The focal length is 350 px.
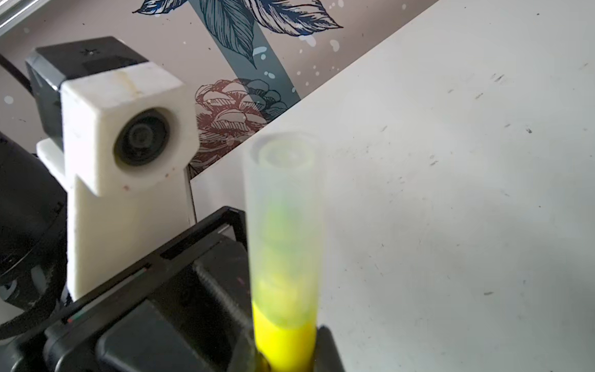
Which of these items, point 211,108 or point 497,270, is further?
point 211,108

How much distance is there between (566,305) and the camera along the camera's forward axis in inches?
12.32

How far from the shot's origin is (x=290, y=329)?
0.08m

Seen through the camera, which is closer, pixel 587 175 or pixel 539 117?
pixel 587 175

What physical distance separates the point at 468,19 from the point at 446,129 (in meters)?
0.24

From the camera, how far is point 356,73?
0.62 metres

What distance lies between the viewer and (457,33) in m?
0.56

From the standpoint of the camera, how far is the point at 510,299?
33.3cm

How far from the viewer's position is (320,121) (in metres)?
0.59

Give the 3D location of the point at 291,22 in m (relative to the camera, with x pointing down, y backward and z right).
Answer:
(-0.292, -0.629, -0.012)

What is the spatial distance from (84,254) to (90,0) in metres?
0.53

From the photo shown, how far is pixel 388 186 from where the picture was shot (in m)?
0.46

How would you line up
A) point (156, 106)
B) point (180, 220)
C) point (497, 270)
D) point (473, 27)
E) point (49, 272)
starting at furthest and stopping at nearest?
point (473, 27) → point (497, 270) → point (49, 272) → point (180, 220) → point (156, 106)

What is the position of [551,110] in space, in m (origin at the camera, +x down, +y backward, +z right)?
(-0.085, -0.413, 0.300)

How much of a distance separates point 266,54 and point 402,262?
17.40 inches

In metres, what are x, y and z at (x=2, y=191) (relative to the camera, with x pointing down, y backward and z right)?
(0.002, -0.152, -0.133)

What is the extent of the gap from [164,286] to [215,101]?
1.903 feet

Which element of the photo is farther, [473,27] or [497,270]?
[473,27]

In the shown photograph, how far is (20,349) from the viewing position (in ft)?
0.38

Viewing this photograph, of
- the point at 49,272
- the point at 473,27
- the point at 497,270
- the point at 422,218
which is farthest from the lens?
the point at 473,27

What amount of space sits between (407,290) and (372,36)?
1.684ft

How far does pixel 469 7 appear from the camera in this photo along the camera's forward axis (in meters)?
0.58

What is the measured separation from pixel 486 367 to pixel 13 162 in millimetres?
367
